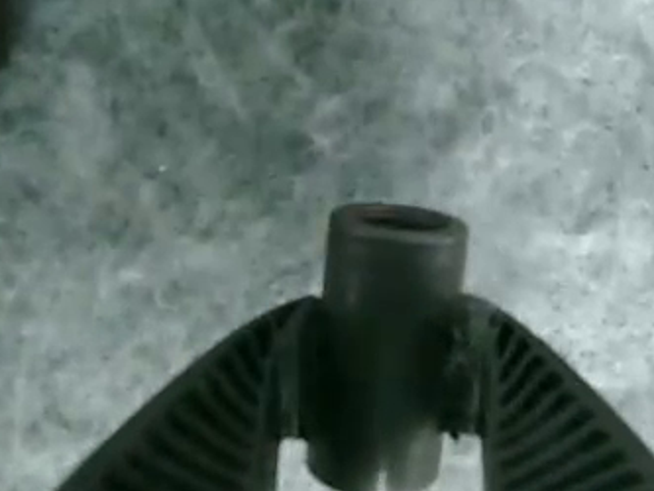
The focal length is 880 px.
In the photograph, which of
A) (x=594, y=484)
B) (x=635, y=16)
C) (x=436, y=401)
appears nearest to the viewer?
(x=594, y=484)

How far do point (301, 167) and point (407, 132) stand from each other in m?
0.02

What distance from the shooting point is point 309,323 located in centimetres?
11.9

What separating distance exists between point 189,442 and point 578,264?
90 millimetres

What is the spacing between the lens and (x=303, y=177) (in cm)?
16.3

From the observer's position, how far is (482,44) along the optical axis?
163 mm

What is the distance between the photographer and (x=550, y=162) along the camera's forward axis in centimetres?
16.3

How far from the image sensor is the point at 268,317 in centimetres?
12.0

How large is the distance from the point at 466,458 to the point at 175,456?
3.12 inches

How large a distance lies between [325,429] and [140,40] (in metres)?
0.08

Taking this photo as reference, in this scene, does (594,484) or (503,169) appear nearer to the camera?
(594,484)

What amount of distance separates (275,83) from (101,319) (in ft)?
0.17

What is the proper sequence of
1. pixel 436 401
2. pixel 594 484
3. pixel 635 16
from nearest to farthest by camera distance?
pixel 594 484
pixel 436 401
pixel 635 16

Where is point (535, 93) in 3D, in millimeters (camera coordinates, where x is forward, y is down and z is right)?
(163, -29, 39)

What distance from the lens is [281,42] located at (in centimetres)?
16.3

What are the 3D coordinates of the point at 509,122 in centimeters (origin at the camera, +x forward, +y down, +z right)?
(16.3, -2.3, 3.4)

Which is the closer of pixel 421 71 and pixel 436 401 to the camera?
pixel 436 401

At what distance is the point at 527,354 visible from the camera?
0.11 meters

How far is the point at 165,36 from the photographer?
164 mm

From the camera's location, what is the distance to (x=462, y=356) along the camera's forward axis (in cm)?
11.6

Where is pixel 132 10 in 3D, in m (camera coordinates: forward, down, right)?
(0.164, -0.043, -0.035)

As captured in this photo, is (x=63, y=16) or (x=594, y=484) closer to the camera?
(x=594, y=484)

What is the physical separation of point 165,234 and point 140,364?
0.02 m
